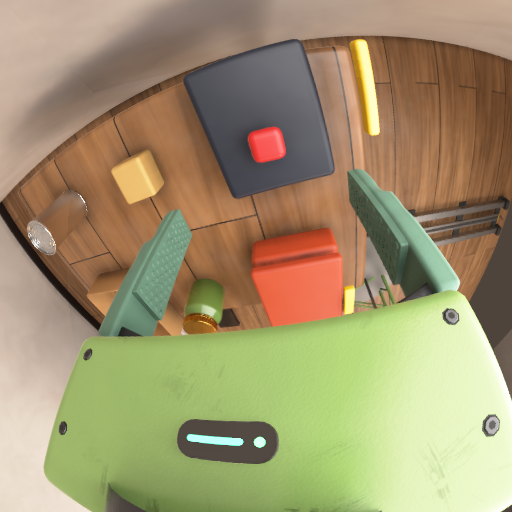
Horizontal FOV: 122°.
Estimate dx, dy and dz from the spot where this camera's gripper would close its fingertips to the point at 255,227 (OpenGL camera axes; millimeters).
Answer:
(-5, 10, -204)

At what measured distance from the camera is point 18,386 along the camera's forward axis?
98.8cm

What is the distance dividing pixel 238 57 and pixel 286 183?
0.14 meters

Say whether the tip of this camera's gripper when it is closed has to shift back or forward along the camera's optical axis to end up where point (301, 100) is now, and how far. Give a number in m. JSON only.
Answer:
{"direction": "forward", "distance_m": 0.047}

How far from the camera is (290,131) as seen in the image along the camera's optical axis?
0.21m

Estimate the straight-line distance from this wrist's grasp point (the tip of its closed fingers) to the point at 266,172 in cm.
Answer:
11.3

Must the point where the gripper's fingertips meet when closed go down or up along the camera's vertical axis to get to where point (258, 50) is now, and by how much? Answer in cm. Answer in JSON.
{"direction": "up", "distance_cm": 15.2}

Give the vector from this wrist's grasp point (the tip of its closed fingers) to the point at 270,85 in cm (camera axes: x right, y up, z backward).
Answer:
(0.9, 12.4, -3.9)

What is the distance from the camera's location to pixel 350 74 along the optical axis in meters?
0.20

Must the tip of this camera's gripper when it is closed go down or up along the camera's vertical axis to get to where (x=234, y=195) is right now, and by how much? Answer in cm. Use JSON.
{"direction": "up", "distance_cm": 3.5}

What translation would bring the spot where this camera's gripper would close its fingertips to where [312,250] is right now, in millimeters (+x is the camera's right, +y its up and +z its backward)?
(70, -24, -168)

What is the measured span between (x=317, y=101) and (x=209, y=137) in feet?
0.37

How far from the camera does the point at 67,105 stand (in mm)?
395

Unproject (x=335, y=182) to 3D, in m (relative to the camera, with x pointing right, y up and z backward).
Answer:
(0.105, 0.097, -0.295)

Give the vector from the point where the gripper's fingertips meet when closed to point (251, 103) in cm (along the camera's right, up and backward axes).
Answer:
(-0.9, 11.1, -5.1)

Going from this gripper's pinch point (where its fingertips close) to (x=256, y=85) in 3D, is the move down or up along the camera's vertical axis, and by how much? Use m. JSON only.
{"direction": "up", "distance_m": 0.124}

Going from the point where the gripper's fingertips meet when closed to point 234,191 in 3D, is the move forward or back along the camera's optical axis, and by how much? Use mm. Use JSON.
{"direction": "forward", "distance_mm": 114}

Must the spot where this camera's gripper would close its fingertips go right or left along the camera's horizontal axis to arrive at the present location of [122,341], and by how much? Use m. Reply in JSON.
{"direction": "left", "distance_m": 0.042}

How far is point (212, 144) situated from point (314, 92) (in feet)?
0.37

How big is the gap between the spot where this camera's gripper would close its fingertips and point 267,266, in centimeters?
17.2
